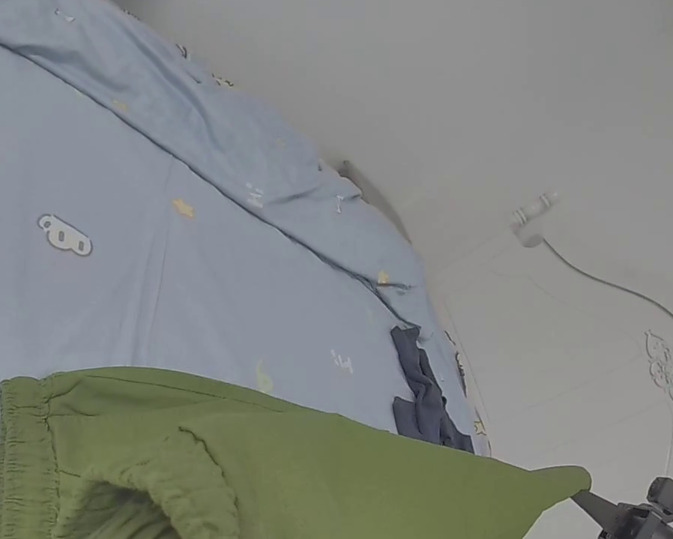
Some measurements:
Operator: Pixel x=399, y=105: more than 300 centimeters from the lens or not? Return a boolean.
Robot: false
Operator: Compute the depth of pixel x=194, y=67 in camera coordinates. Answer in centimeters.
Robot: approximately 77.8 centimeters
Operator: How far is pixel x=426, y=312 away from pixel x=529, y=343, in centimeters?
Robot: approximately 39.1 centimeters
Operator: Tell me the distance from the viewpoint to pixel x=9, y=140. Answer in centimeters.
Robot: approximately 28.9 centimeters
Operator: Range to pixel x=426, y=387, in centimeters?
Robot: approximately 76.3 centimeters
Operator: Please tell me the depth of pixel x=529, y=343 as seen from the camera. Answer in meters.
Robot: approximately 1.160 meters
